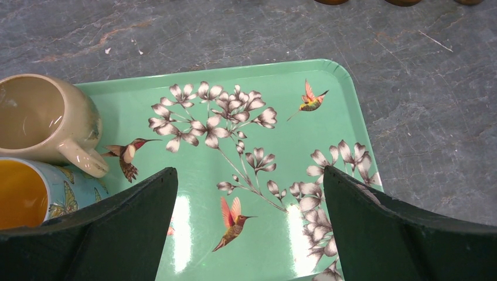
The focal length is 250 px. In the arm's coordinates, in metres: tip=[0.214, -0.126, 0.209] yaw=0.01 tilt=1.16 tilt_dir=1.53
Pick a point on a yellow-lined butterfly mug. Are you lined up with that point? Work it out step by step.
Yellow-lined butterfly mug: at (64, 187)
Spot straight below the gripper: (235, 195)
Error right in the image ≈ -0.160 m
Error up in the image ≈ 0.002 m
Image right, in the arm's axes = (cos(yaw), sin(yaw)) = (cos(0.01), sin(0.01)) = (1.000, 0.010)
Image up, in the arm's axes = (-sin(yaw), cos(yaw)) = (-0.010, 1.000)
Move = error right × image right + error up × image up = -0.160 × (1.000, 0.010) + 0.002 × (-0.010, 1.000) = (-0.160, 0.000) m
Goal = tip + move = (0.214, -0.126) + (-0.160, 0.000) = (0.054, -0.126) m
Length of the move = √((-0.160)² + 0.000²) = 0.160 m
Lined up (within 0.02 m)? 0.160 ≥ 0.02, so no
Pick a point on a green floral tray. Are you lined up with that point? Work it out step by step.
Green floral tray: at (249, 157)
Spot straight below the gripper: (235, 195)
Error right in the image ≈ 0.019 m
Error up in the image ≈ 0.051 m
Image right, in the arm's axes = (cos(yaw), sin(yaw)) = (cos(0.01), sin(0.01)) = (1.000, 0.010)
Image up, in the arm's axes = (-sin(yaw), cos(yaw)) = (-0.010, 1.000)
Move = error right × image right + error up × image up = 0.019 × (1.000, 0.010) + 0.051 × (-0.010, 1.000) = (0.018, 0.051) m
Goal = tip + move = (0.214, -0.126) + (0.018, 0.051) = (0.232, -0.075) m
Length of the move = √(0.018² + 0.051²) = 0.054 m
Lined up (within 0.02 m)? 0.054 ≥ 0.02, so no
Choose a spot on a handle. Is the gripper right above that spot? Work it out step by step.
Handle: at (88, 161)
Spot straight below the gripper: (235, 195)
Error right in the image ≈ -0.155 m
Error up in the image ≈ 0.030 m
Image right, in the arm's axes = (cos(yaw), sin(yaw)) = (cos(0.01), sin(0.01)) = (1.000, 0.010)
Image up, in the arm's axes = (-sin(yaw), cos(yaw)) = (-0.010, 1.000)
Move = error right × image right + error up × image up = -0.155 × (1.000, 0.010) + 0.030 × (-0.010, 1.000) = (-0.155, 0.028) m
Goal = tip + move = (0.214, -0.126) + (-0.155, 0.028) = (0.059, -0.098) m
Length of the move = √((-0.155)² + 0.028²) = 0.158 m
Lined up (within 0.02 m)? 0.158 ≥ 0.02, so no
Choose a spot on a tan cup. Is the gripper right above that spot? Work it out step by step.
Tan cup: at (50, 121)
Spot straight below the gripper: (235, 195)
Error right in the image ≈ -0.239 m
Error up in the image ≈ 0.092 m
Image right, in the arm's axes = (cos(yaw), sin(yaw)) = (cos(0.01), sin(0.01)) = (1.000, 0.010)
Image up, in the arm's axes = (-sin(yaw), cos(yaw)) = (-0.010, 1.000)
Move = error right × image right + error up × image up = -0.239 × (1.000, 0.010) + 0.092 × (-0.010, 1.000) = (-0.240, 0.090) m
Goal = tip + move = (0.214, -0.126) + (-0.240, 0.090) = (-0.026, -0.036) m
Length of the move = √((-0.240)² + 0.090²) = 0.256 m
Lined up (within 0.02 m)? 0.256 ≥ 0.02, so no
